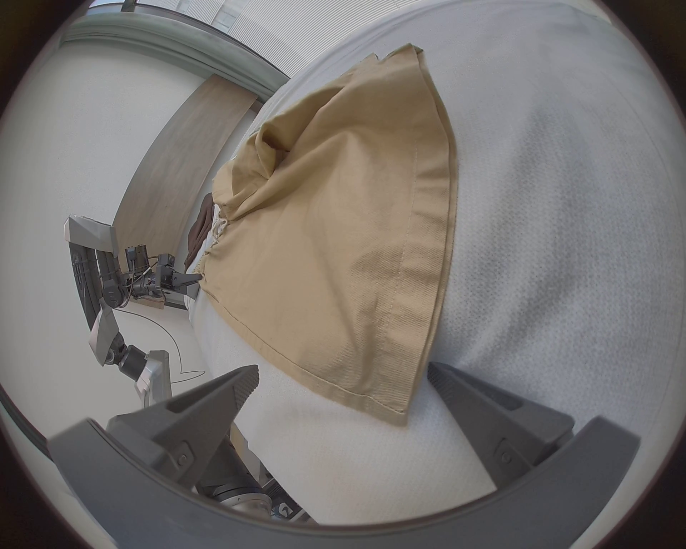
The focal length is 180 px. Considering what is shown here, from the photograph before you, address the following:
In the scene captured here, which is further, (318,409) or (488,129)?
(318,409)

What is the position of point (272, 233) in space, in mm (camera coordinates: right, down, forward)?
(-73, -44, 186)

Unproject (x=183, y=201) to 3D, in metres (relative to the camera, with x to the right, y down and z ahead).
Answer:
(-0.844, -0.390, 0.760)

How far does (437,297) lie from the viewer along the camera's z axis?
76 millimetres

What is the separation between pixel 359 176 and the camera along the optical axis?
0.117 metres

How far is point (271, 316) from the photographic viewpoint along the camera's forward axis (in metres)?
0.158

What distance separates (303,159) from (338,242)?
10.3cm

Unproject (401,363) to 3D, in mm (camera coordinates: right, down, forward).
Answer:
(27, 41, 79)

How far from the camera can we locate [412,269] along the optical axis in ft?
0.282

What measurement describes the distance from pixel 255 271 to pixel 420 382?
18.4 centimetres

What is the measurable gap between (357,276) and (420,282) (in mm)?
35

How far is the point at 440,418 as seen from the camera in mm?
60

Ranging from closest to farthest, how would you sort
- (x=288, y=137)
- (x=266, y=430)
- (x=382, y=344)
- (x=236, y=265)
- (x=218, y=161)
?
1. (x=382, y=344)
2. (x=266, y=430)
3. (x=288, y=137)
4. (x=236, y=265)
5. (x=218, y=161)

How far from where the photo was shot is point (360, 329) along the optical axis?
0.309 ft

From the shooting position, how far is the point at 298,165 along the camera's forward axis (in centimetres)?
16.3

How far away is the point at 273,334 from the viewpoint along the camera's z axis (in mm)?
151

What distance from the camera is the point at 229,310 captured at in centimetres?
21.7

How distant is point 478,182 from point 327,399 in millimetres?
144

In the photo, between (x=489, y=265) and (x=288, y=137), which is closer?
(x=489, y=265)

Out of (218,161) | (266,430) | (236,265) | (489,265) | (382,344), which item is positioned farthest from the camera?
(218,161)

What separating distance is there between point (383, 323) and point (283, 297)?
0.094 metres

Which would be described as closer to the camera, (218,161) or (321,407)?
(321,407)

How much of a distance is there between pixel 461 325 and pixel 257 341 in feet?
0.555
